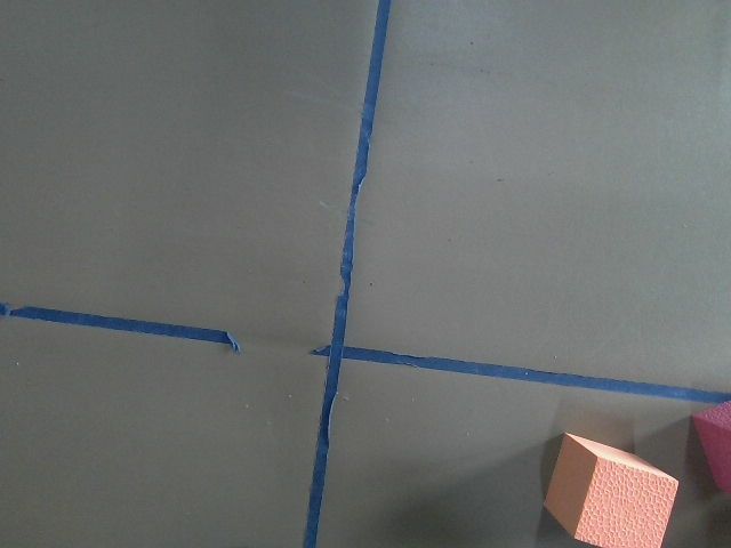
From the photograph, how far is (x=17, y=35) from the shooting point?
17.05 inches

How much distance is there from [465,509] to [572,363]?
5.72 inches

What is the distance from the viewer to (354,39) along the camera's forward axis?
43.4 centimetres

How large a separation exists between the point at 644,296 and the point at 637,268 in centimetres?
2.3

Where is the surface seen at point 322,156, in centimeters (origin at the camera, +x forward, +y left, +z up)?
(43.1, 3.6, 9.4)

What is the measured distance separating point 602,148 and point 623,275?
0.344ft

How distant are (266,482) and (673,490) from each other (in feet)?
0.979

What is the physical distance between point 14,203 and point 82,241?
0.065m

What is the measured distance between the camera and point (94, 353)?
1.396ft

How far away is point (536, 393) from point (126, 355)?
1.088ft

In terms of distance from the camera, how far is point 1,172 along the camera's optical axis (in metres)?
0.430

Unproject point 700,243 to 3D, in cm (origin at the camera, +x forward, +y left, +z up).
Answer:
(43.0, -27.2, 2.3)

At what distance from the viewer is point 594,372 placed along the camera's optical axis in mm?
426

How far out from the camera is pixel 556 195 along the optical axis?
0.431m

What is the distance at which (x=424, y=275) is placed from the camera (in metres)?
0.428

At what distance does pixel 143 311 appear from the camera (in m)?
0.427

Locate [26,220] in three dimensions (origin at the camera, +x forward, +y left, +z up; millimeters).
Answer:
(429, 277, 42)

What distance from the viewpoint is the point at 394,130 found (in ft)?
1.417
